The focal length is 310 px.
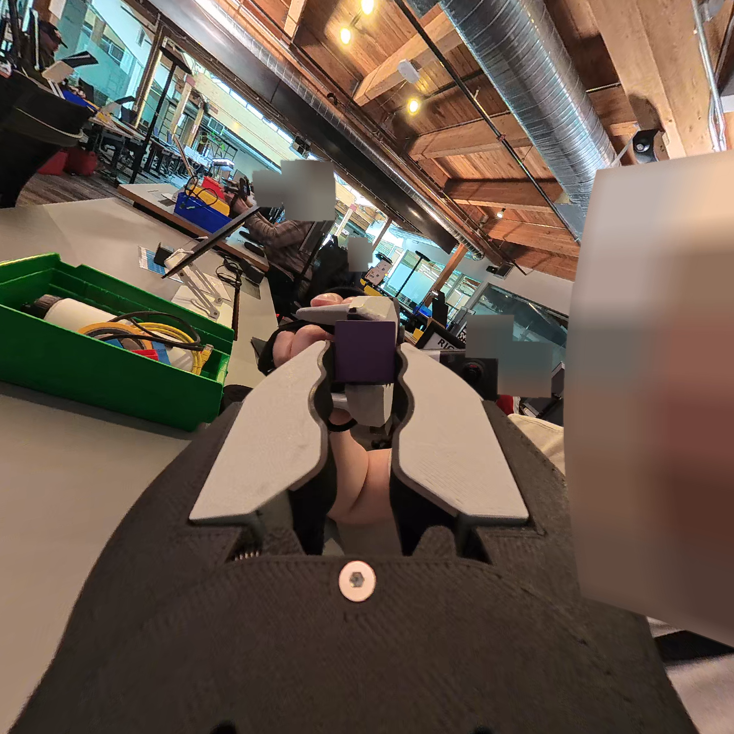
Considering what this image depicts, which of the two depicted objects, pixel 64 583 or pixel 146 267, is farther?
pixel 146 267

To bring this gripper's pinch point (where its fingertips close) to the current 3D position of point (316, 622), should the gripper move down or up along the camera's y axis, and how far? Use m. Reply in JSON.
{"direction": "down", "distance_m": 0.046}

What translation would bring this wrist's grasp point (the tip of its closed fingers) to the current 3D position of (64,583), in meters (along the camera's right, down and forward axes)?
(-0.245, 0.184, 0.106)

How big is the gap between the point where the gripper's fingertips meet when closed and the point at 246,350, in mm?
813

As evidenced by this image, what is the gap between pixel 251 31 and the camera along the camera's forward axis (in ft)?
13.90

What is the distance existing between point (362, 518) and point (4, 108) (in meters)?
1.10

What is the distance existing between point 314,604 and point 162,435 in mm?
474

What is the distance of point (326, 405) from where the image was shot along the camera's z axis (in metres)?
0.11

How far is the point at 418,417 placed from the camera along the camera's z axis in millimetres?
88

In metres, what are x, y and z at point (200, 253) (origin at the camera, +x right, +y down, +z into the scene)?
(-0.377, -0.257, 0.697)

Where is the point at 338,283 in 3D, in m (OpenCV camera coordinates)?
(-0.290, -0.845, 3.130)

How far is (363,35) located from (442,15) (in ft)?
6.15

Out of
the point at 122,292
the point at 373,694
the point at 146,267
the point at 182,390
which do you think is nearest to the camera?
the point at 373,694

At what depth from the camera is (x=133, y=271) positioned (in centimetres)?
89.0

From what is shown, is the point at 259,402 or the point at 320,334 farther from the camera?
the point at 320,334

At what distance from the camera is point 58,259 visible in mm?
479

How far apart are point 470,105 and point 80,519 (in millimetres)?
5403

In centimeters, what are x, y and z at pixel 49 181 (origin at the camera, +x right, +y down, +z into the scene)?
(-321.2, -187.4, 311.5)

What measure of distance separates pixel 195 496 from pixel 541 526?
72 millimetres

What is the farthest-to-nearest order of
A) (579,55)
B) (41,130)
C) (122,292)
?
1. (579,55)
2. (41,130)
3. (122,292)

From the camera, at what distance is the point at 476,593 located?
48 millimetres

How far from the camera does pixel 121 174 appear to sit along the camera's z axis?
15.828 feet

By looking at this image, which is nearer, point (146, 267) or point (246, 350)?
point (246, 350)

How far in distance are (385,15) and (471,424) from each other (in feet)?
17.38

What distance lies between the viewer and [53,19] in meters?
3.90

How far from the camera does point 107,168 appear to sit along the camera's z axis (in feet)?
15.54

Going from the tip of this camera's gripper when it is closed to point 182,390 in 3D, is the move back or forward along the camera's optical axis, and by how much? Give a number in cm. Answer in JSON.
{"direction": "forward", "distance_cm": 27.3}
